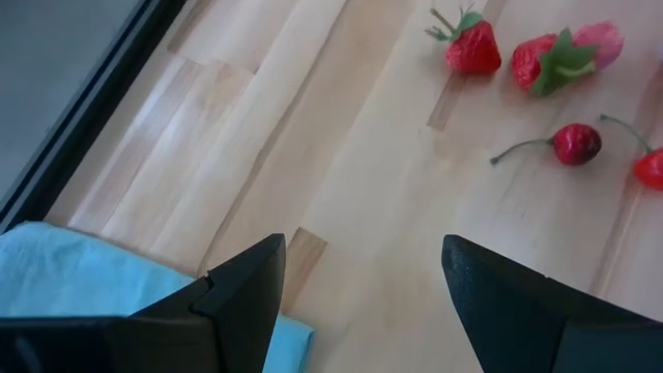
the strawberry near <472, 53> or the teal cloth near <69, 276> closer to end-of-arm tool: The strawberry
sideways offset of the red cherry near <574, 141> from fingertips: 121 millimeters to the right
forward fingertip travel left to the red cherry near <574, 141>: 84 millimeters
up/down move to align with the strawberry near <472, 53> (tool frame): 64 millimeters up
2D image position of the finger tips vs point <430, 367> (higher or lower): Higher
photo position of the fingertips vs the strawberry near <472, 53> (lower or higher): Lower
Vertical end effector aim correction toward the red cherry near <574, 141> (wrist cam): Up
